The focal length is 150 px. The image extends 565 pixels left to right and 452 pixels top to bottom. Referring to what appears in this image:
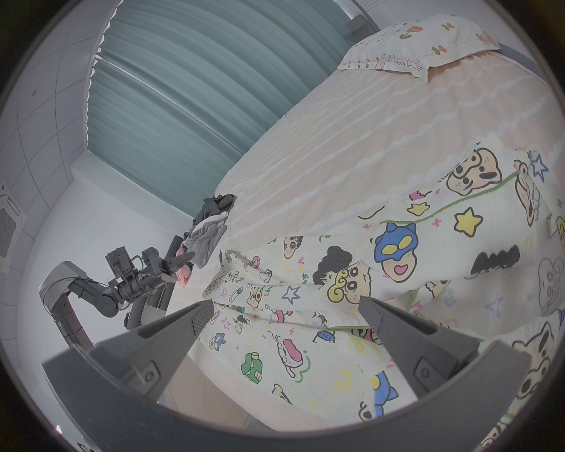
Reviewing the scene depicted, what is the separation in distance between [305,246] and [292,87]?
57.94 inches

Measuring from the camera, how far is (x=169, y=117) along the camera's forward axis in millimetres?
1173

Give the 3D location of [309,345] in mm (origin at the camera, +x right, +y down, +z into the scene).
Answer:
(28, 122, 131)

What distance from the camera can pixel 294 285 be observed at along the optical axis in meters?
0.190

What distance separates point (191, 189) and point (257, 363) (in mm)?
2341

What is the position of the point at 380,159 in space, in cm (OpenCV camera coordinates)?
(14.7, -10.0, 19.1)

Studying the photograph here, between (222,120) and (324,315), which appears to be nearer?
(324,315)

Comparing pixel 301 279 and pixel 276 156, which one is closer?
pixel 301 279

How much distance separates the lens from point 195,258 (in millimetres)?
562

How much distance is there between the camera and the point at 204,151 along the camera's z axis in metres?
1.527

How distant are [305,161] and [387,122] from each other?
0.666 feet

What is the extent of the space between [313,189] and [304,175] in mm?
65

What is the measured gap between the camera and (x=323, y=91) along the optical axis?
621 mm

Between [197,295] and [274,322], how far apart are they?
0.459 metres

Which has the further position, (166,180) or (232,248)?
(166,180)

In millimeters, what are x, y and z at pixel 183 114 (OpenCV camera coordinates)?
(-1016, -1155, 1175)

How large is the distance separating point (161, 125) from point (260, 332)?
211.7cm

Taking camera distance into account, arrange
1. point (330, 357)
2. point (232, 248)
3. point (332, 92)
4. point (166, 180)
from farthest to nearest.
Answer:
point (166, 180)
point (332, 92)
point (232, 248)
point (330, 357)

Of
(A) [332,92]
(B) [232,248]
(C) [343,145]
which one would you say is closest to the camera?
(C) [343,145]

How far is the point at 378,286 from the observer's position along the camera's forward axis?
10.5 cm

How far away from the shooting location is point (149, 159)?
5.088 feet

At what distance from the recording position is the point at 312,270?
0.184m

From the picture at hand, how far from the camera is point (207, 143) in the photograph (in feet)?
4.756
